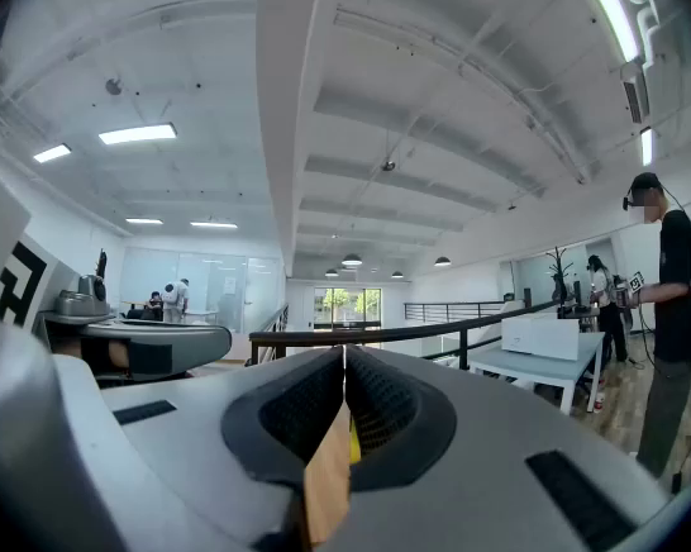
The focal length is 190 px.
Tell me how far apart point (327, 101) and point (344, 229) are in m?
3.926

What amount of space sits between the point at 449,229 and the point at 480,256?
4.031ft

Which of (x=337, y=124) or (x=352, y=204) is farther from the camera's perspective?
(x=352, y=204)

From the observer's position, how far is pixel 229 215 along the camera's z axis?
4.830 m

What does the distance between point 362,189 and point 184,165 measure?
3770 millimetres

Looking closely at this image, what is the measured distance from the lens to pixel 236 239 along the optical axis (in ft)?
16.210

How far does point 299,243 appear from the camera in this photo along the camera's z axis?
6.096 metres

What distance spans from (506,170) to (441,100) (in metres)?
2.241

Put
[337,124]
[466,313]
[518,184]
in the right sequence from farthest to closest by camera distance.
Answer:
[466,313]
[518,184]
[337,124]

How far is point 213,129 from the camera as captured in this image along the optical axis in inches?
82.77

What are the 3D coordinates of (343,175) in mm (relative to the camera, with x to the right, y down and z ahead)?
(-40, -1860, 3248)

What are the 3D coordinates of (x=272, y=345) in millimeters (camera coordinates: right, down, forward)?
(-392, 379, 990)

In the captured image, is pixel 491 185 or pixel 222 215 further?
pixel 222 215

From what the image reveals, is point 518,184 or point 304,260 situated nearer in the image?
point 518,184

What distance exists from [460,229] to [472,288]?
6.120 feet

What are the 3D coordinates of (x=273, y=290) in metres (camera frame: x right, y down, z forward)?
(-2.015, 0.431, 5.253)

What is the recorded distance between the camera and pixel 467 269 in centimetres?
535.9

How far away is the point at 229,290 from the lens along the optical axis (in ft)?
15.772

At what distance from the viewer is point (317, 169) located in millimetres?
3123

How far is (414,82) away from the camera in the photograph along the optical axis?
4.861 ft

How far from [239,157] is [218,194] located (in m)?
1.670

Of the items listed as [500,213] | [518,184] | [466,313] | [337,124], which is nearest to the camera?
[337,124]

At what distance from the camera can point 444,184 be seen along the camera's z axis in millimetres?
3587
